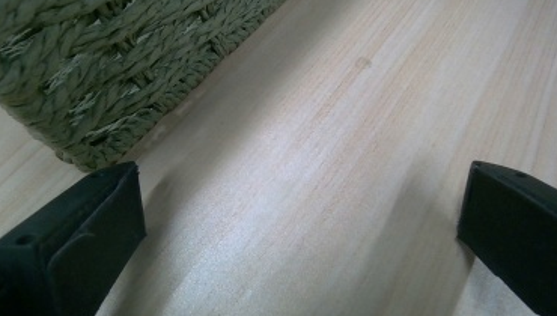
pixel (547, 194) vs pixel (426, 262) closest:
Pixel (547, 194).
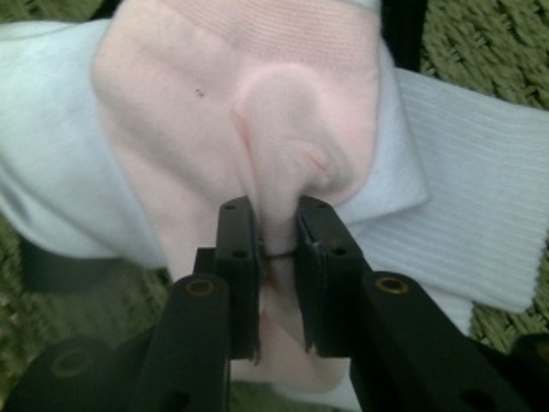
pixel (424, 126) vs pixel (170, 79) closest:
Pixel (170, 79).
